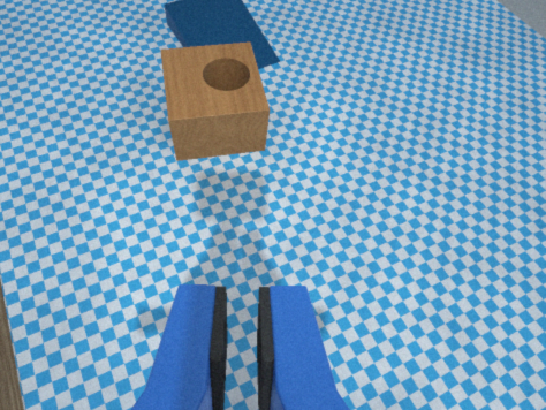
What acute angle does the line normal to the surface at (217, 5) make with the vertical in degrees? 12 degrees
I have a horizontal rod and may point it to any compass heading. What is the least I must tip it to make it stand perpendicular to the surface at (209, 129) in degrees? 0 degrees
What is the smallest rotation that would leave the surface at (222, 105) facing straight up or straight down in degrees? 0 degrees
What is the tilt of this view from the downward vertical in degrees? 32 degrees
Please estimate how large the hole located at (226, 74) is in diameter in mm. 36 mm
